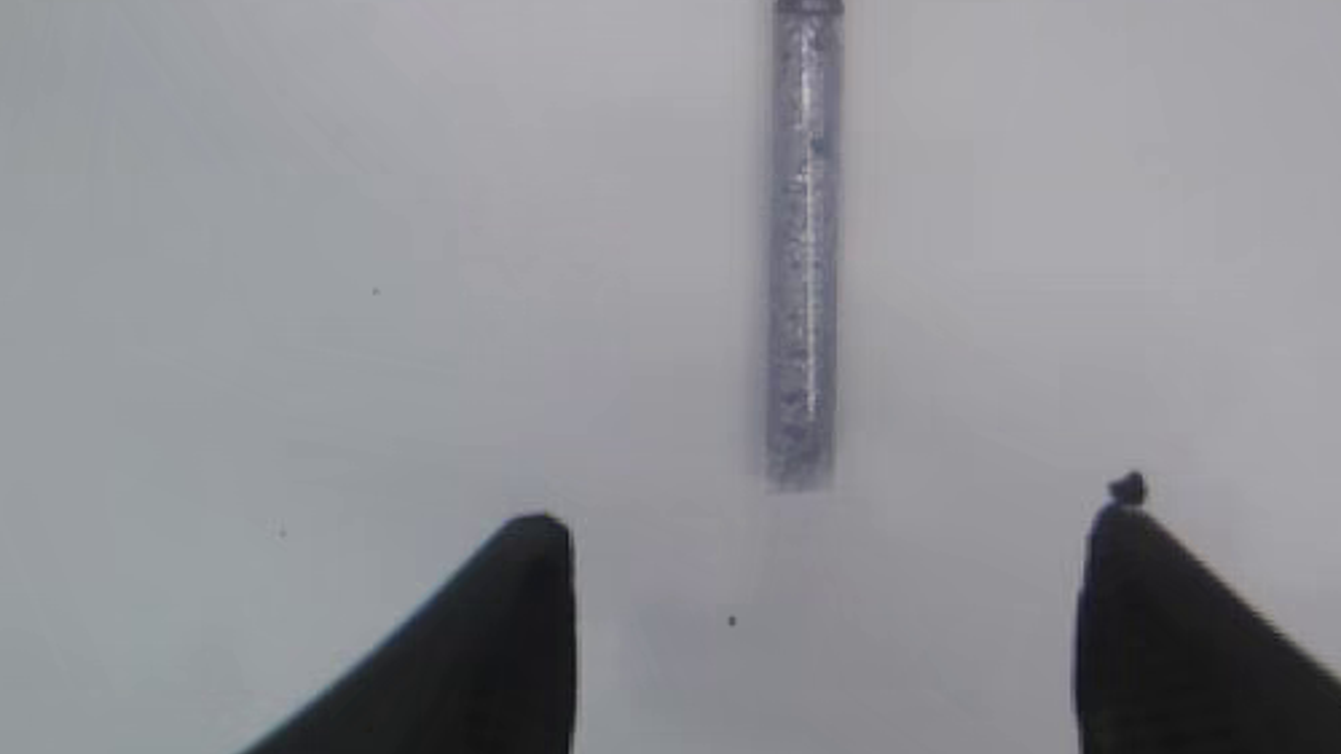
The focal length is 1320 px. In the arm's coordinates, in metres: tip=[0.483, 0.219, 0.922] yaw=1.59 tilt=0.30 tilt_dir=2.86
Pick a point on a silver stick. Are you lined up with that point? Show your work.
Silver stick: at (803, 173)
Going straight down, the gripper lands at: (749, 368)
Gap right in the picture ≈ 0.010 m
Gap up in the picture ≈ 0.041 m
Picture right, in the arm's axes = (cos(yaw), sin(yaw)) = (cos(1.59), sin(1.59)) = (-0.019, 1.000)
Picture up, in the arm's axes = (-sin(yaw), cos(yaw)) = (-1.000, -0.019)
Move = gap right · picture right + gap up · picture up = 0.010 · (-0.019, 1.000) + 0.041 · (-1.000, -0.019) = (-0.041, 0.009) m
Goal = tip + move = (0.483, 0.219) + (-0.041, 0.009) = (0.442, 0.228) m
Length of the move = √((-0.041)² + 0.009²) = 0.042 m
Lined up (within 0.02 m)? 0.042 ≥ 0.02, so no
